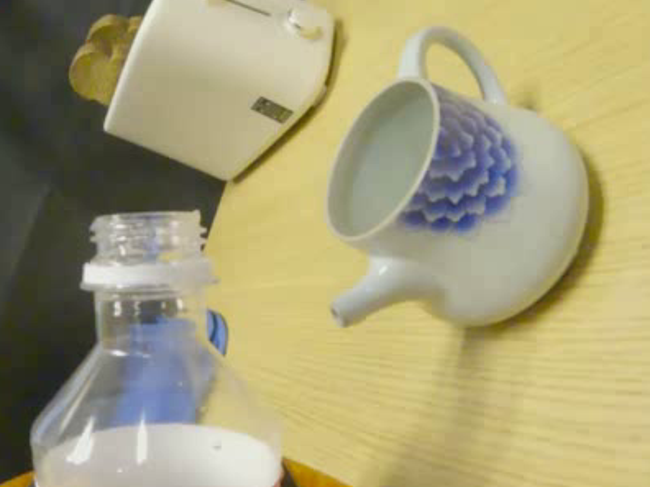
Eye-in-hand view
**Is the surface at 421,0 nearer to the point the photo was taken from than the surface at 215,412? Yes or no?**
no

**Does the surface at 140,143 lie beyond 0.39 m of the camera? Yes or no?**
yes

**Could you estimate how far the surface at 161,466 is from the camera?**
Maybe 0.092 m.

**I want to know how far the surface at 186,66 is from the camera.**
Approximately 0.368 m.

